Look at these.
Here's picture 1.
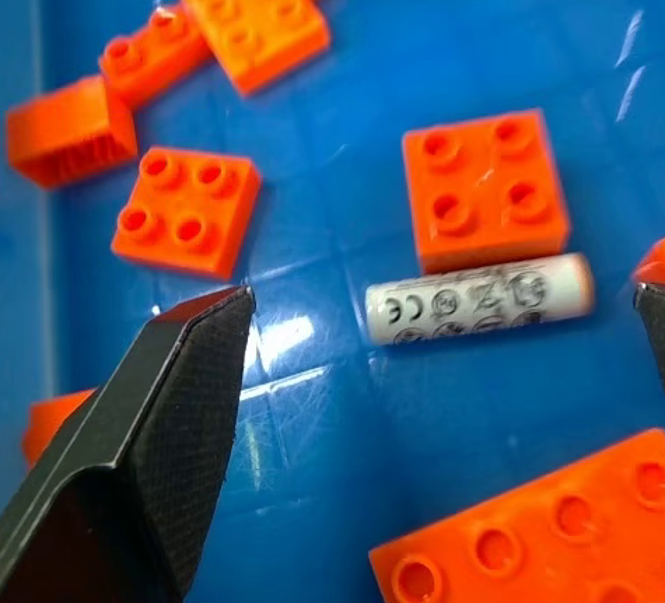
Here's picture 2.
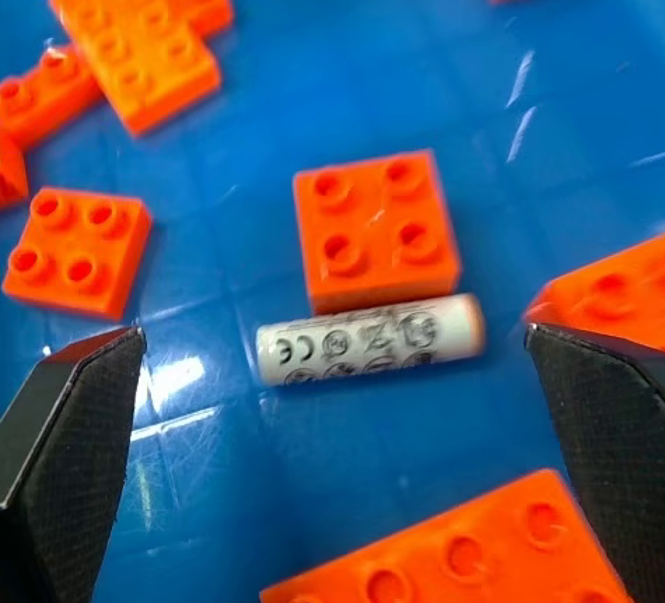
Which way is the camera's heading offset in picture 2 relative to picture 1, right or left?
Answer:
right
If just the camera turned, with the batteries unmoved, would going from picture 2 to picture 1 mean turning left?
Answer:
yes
